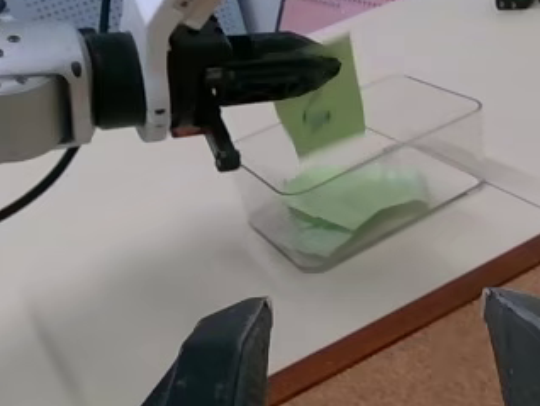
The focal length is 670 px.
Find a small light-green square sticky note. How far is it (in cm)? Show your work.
Pixel: (325, 118)
Edge pixels: (277, 113), (357, 84)
Size in pixels = sqrt((357 - 277)^2 + (113 - 84)^2) = 85 px
True size: about 5.5 cm
Distance = focal length * true size / size in pixels = 670 * 5.5 / 85 = 43.4 cm
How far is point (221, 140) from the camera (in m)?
0.360
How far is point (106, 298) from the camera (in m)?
0.415
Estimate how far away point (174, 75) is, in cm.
32.8
